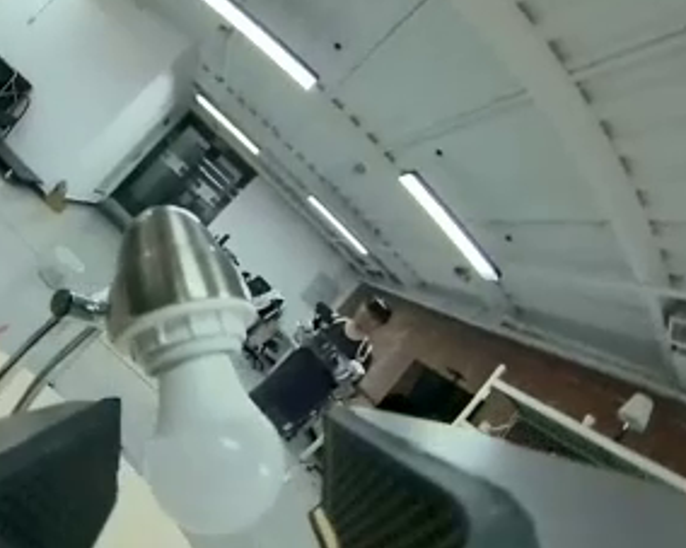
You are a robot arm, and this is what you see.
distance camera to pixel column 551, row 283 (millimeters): 3507
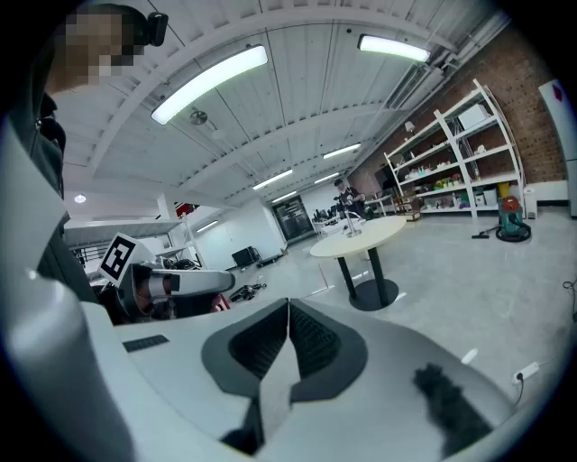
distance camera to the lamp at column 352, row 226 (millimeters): 1266
